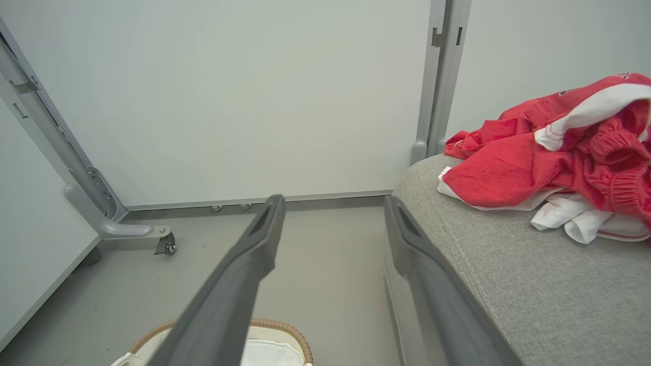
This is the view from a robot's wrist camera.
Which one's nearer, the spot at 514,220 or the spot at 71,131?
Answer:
the spot at 514,220
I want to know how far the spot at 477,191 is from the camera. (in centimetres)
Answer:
27.7 cm
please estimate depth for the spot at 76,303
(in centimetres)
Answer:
66.2 cm
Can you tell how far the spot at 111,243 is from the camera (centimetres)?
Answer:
84.8 cm
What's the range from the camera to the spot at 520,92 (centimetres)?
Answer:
60.0 cm
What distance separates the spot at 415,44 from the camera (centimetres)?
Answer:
55.4 cm
